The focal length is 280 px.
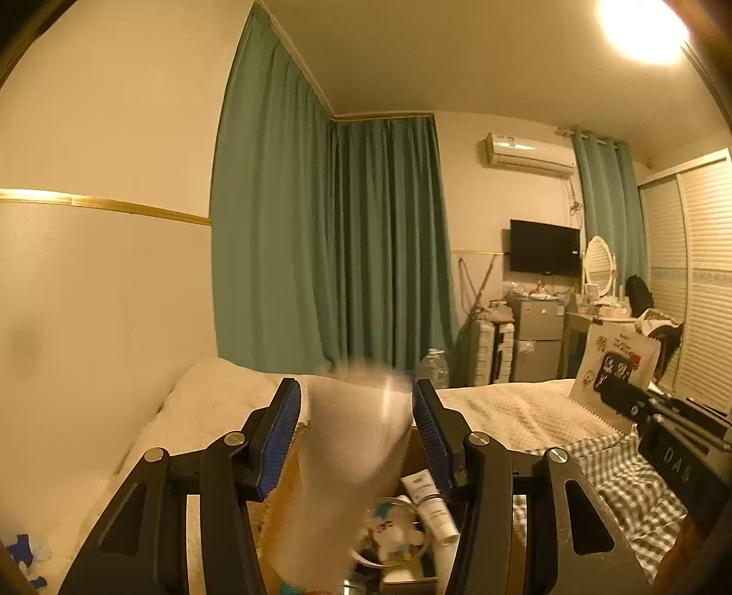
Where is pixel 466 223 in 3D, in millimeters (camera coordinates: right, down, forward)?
(905, -733, 2072)

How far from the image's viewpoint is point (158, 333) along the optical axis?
1.887 feet

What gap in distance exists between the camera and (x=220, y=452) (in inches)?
2.82

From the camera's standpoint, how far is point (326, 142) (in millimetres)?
2010

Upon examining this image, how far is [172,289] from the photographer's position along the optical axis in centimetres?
62.9

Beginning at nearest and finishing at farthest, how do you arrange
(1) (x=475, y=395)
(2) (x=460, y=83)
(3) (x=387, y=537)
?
(3) (x=387, y=537) → (1) (x=475, y=395) → (2) (x=460, y=83)

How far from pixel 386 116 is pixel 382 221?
3.360 feet

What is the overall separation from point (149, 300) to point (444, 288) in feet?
6.61

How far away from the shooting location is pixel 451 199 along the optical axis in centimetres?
207.6

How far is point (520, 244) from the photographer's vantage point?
6.348 feet

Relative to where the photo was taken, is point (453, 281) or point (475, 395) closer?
point (475, 395)

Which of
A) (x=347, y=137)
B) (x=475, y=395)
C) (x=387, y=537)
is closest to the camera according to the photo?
(x=387, y=537)

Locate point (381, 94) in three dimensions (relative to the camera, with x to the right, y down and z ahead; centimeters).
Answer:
(22.1, -178.5, 176.7)

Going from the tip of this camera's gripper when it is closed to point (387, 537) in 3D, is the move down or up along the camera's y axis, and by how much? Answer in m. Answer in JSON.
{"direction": "down", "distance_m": 0.177}

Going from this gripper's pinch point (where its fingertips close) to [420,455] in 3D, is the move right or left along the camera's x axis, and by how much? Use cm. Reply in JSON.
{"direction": "right", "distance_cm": 8.4}

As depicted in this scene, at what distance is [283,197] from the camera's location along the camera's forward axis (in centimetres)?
132.8

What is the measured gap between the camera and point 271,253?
1.26m

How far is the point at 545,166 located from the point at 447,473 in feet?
8.66

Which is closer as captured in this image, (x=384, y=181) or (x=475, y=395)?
(x=475, y=395)

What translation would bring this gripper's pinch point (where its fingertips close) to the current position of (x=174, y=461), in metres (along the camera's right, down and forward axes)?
(-0.059, 0.014, -0.061)

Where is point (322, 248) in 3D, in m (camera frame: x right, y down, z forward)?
(-0.219, -0.453, 1.899)

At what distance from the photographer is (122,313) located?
1.521 feet

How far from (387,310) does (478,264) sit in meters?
0.85

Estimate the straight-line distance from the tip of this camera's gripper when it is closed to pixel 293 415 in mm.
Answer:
37

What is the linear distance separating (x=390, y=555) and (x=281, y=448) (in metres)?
0.21

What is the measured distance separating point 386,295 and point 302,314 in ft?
3.01

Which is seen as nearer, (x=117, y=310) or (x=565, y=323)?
(x=117, y=310)
